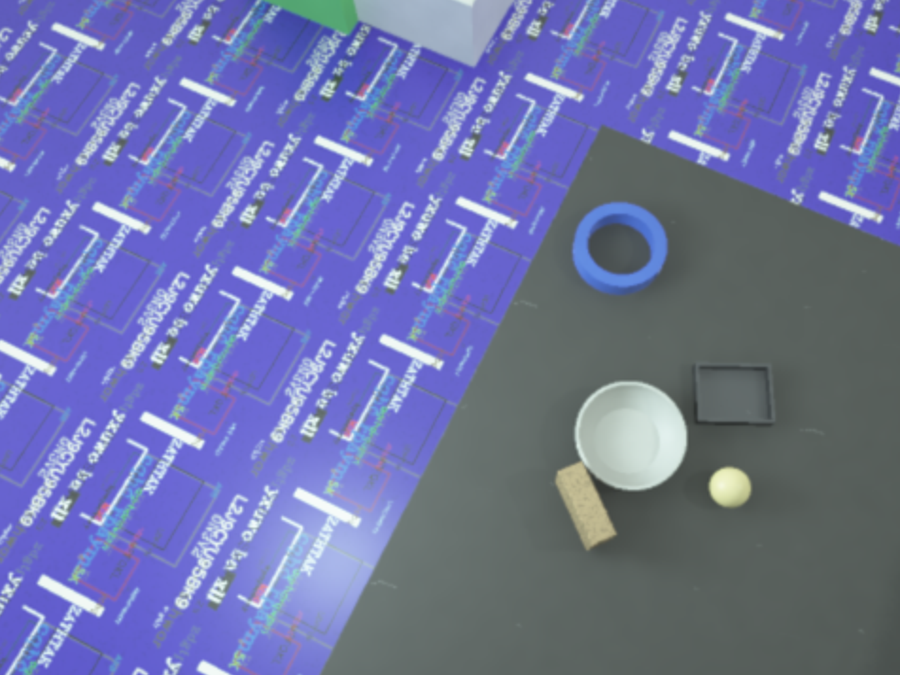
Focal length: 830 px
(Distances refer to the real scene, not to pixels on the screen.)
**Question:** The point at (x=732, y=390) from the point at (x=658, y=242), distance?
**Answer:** 18 centimeters

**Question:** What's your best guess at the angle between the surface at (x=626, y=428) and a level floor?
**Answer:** 0 degrees

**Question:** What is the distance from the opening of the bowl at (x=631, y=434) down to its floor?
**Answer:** 3 centimeters

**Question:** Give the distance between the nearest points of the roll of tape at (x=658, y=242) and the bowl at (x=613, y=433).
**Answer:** 11 centimeters

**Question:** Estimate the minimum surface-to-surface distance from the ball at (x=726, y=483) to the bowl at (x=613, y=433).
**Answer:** 4 centimeters

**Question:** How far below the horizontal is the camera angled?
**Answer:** 70 degrees

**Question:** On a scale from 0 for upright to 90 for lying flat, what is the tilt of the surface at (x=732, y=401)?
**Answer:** 90 degrees

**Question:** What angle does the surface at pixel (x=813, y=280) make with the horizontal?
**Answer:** 0 degrees

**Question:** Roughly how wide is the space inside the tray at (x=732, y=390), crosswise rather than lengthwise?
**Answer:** 6 centimeters

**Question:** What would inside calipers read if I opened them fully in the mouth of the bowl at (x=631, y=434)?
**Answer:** 11 centimeters

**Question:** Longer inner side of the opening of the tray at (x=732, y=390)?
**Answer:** 7 centimeters

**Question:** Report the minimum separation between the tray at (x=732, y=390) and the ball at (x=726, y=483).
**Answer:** 5 centimeters

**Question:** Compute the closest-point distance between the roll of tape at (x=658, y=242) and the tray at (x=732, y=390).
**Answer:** 10 centimeters

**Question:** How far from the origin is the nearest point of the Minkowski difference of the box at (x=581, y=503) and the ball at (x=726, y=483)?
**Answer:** 11 centimeters

